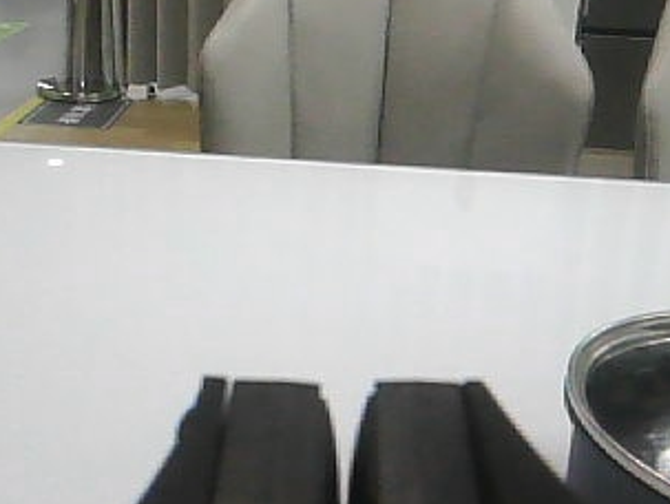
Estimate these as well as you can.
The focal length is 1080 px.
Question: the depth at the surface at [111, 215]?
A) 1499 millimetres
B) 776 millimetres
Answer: B) 776 millimetres

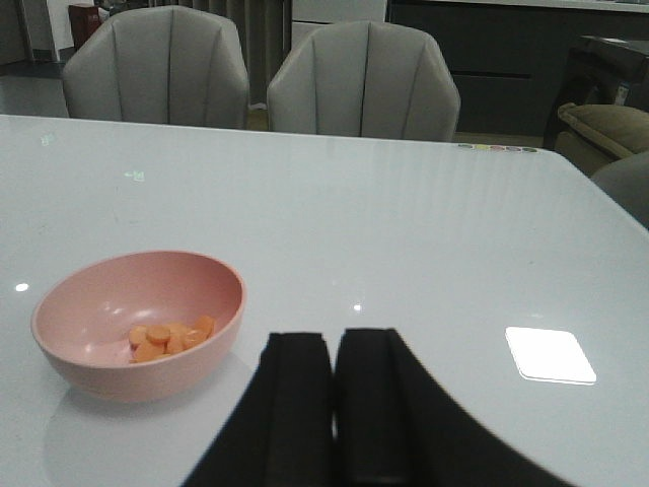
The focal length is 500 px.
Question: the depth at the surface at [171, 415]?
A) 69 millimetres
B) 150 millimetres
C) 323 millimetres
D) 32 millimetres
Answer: C) 323 millimetres

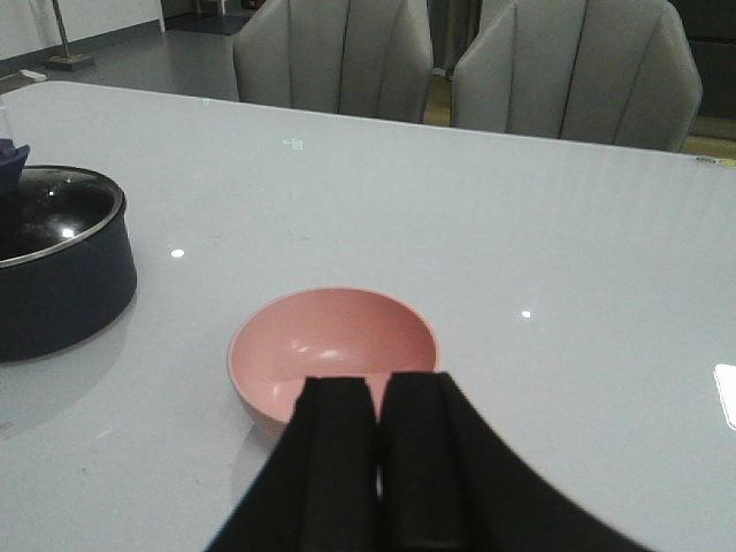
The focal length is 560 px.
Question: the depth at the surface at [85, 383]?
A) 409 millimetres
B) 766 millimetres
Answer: A) 409 millimetres

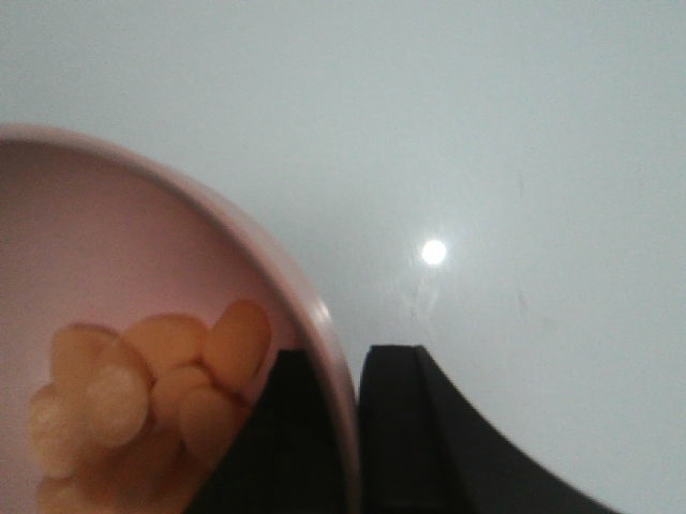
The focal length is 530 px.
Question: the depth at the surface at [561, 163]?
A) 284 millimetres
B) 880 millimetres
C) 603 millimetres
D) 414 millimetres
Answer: D) 414 millimetres

